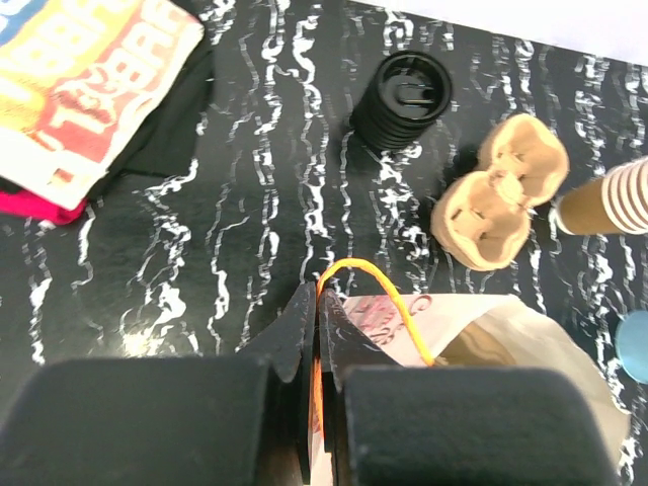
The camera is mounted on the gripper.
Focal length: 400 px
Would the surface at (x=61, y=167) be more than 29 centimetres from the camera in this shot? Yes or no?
yes
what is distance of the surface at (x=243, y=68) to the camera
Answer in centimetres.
Relative to the camera, the surface at (x=243, y=68) sits at a depth of 48 centimetres.
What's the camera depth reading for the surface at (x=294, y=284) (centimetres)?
In camera coordinates, the surface at (x=294, y=284) has a depth of 46 centimetres.
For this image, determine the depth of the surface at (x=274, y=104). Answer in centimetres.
In camera coordinates, the surface at (x=274, y=104) has a depth of 49 centimetres.
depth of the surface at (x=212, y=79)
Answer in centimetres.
Looking through the camera, the surface at (x=212, y=79) is about 47 centimetres away.
